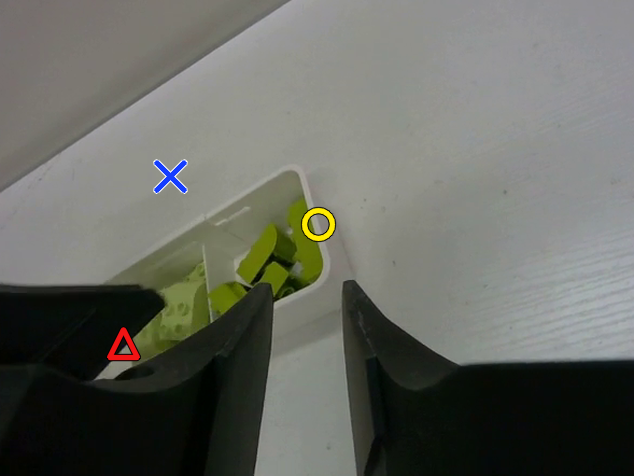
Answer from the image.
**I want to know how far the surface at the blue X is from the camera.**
47.7 centimeters

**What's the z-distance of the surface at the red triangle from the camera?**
22.4 centimeters

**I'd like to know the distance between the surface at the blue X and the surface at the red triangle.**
28.9 centimeters

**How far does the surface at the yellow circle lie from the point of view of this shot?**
27.0 centimeters

